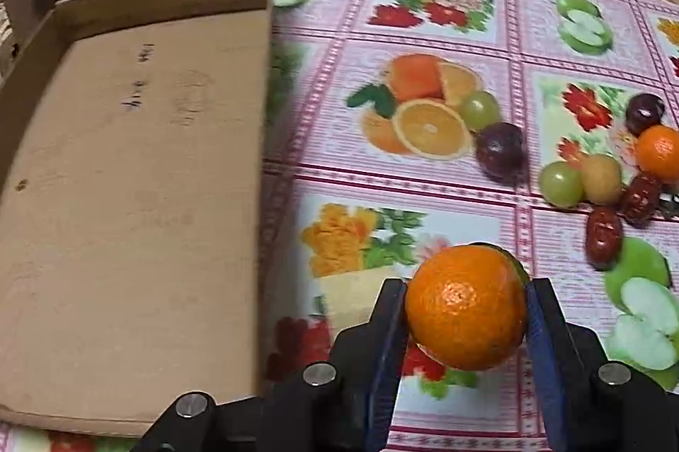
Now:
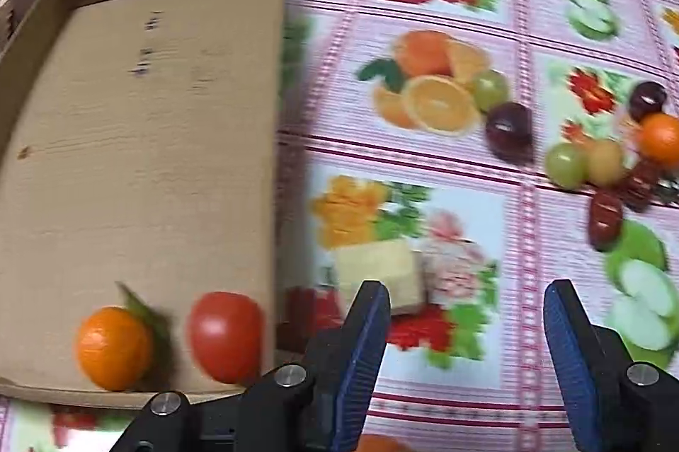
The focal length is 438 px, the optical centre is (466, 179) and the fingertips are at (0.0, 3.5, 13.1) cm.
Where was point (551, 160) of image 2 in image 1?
[546, 180]
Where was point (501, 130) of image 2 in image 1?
[494, 151]
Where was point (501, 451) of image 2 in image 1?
out of view
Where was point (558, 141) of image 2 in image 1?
[553, 160]
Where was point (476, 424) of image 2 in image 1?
out of view
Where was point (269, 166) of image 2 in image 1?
[257, 197]
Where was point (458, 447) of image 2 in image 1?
out of view
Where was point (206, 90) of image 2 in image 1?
[196, 121]
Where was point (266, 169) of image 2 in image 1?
[254, 200]
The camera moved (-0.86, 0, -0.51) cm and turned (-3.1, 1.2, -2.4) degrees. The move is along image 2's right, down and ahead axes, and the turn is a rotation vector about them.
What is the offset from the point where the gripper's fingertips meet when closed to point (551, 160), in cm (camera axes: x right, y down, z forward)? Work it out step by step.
Match in image 1: (546, 180)
Lens distortion: too large to triangulate
Estimated depth ≈ 22.6 cm
Right of the camera = (x − centre x) × depth ÷ focal length = (551 − 466) × 22.6 ÷ 438 = 4.4 cm
Down from the camera = (y − centre y) × depth ÷ focal length = (160 − 179) × 22.6 ÷ 438 = -1.0 cm
From the fingertips = (right, down, depth) − fingertips = (4.4, -1.0, 22.6) − (0.0, 3.5, 13.1) = (4.4, -4.5, 9.5) cm
If I closed now, would that point be between the fingertips? no
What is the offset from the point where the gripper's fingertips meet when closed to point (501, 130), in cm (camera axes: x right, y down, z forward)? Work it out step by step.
Match in image 1: (494, 151)
Lens distortion: too large to triangulate
Estimated depth ≈ 22.4 cm
Right of the camera = (x − centre x) × depth ÷ focal length = (501 − 466) × 22.4 ÷ 438 = 1.8 cm
Down from the camera = (y − centre y) × depth ÷ focal length = (130 − 179) × 22.4 ÷ 438 = -2.5 cm
From the fingertips = (right, down, depth) − fingertips = (1.8, -2.5, 22.4) − (0.0, 3.5, 13.1) = (1.8, -6.0, 9.3) cm
If I closed now, would that point be between the fingertips? no
